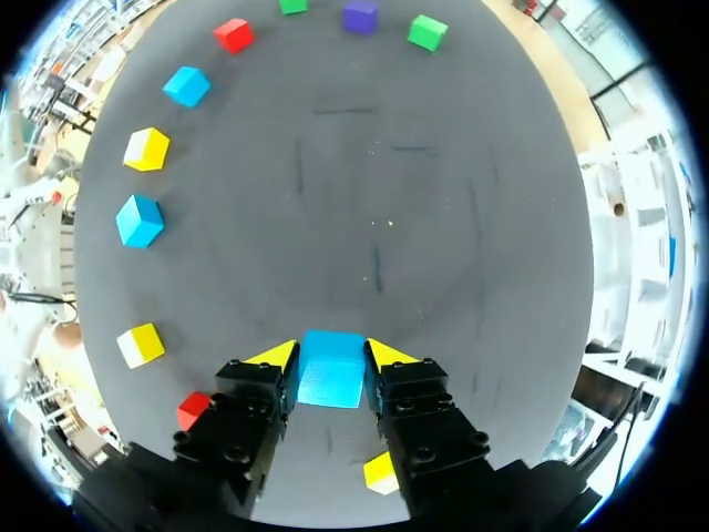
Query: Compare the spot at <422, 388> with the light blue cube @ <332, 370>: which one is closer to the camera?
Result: The spot at <422, 388> sits closer.
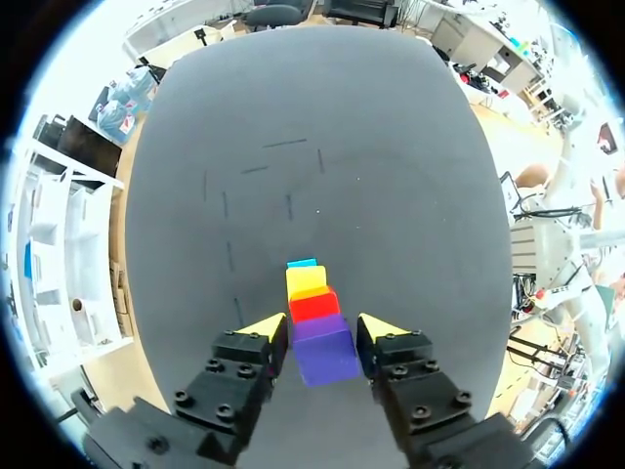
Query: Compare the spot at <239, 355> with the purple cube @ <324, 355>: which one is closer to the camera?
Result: The spot at <239, 355> sits closer.
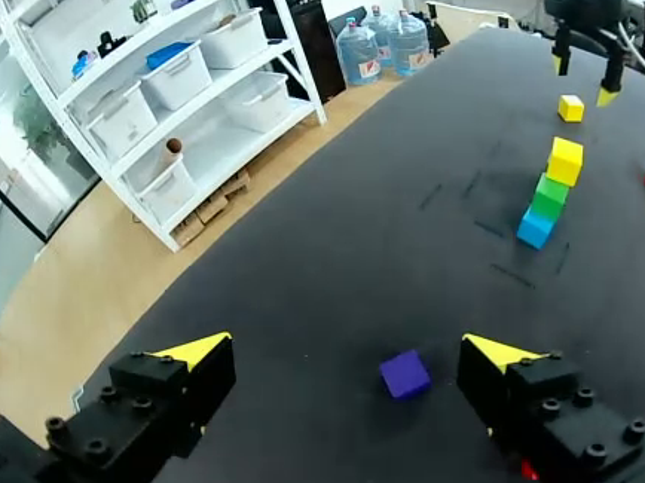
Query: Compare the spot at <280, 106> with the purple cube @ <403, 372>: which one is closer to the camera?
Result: The purple cube @ <403, 372> sits closer.
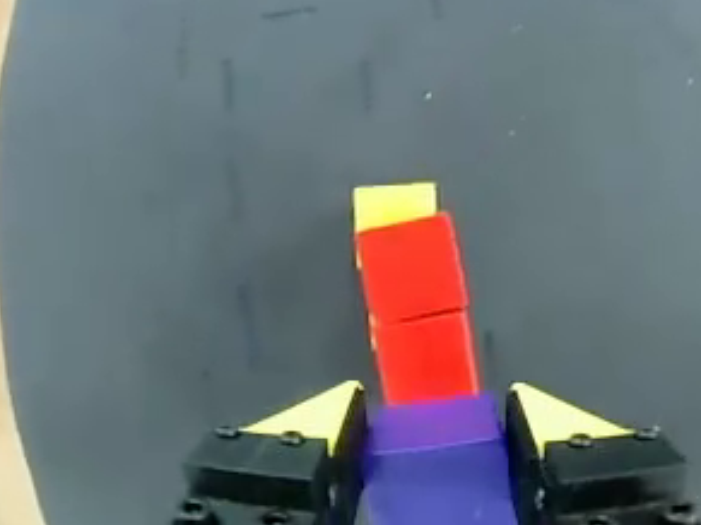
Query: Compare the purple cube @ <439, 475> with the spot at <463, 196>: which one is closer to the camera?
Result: The purple cube @ <439, 475> sits closer.
